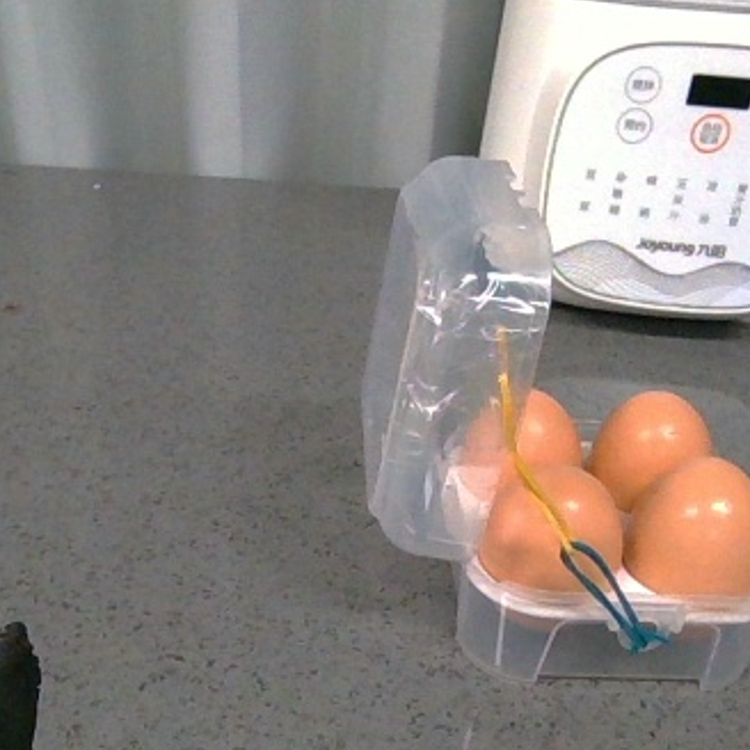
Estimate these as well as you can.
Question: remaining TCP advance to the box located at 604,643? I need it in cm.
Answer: approx. 13.0 cm

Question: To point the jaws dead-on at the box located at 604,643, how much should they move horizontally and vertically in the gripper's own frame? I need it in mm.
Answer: 74 mm right, 110 mm down

